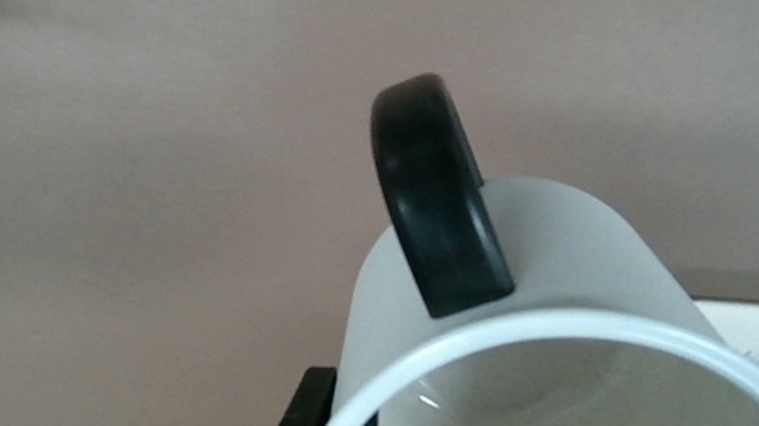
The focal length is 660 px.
- With fingers that open to 39 millimetres, is the black handle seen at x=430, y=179 too wide for the gripper to close around it?
- no
- From the viewpoint of the camera, is the black handle to the right or left of the cup?
- left
- If the black handle is the reference, is the cup closer to the camera or farther away?
- farther
- With respect to the image's vertical axis, is the cup displaced down or up from the black handle?
- down
